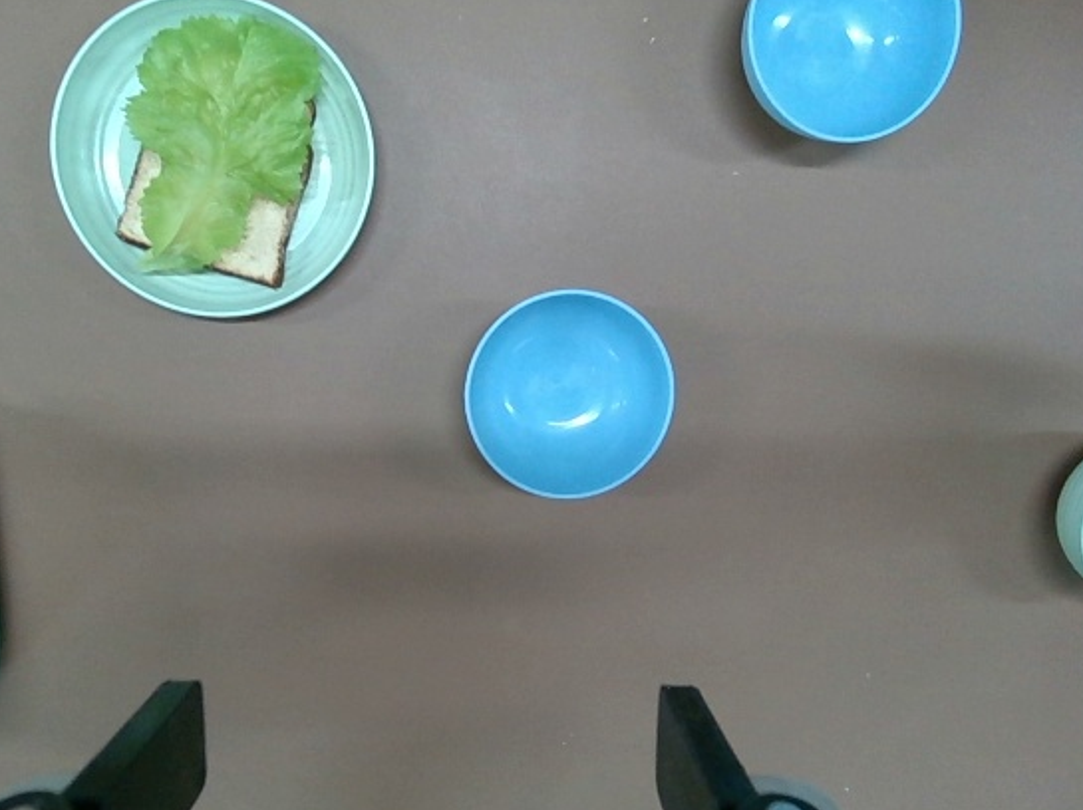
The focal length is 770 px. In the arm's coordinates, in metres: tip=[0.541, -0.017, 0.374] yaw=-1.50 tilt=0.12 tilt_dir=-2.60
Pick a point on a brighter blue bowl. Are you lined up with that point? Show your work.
Brighter blue bowl: at (571, 382)
Spot straight below the gripper: (439, 397)
Offset right in the picture ≈ 0.091 m
Offset up in the picture ≈ 0.010 m
Picture right, in the arm's axes = (cos(yaw), sin(yaw)) = (cos(-1.50), sin(-1.50)) = (0.071, -0.997)
Picture up, in the arm's axes = (-sin(yaw), cos(yaw)) = (0.997, 0.071)
Move = offset right × picture right + offset up × picture up = 0.091 × (0.071, -0.997) + 0.010 × (0.997, 0.071) = (0.016, -0.090) m
Target = tip + move = (0.541, -0.017) + (0.016, -0.090) = (0.557, -0.107) m
Distance to move = √(0.016² + (-0.090)²) = 0.091 m
Lined up (within 0.02 m)? 0.091 ≥ 0.02, so no
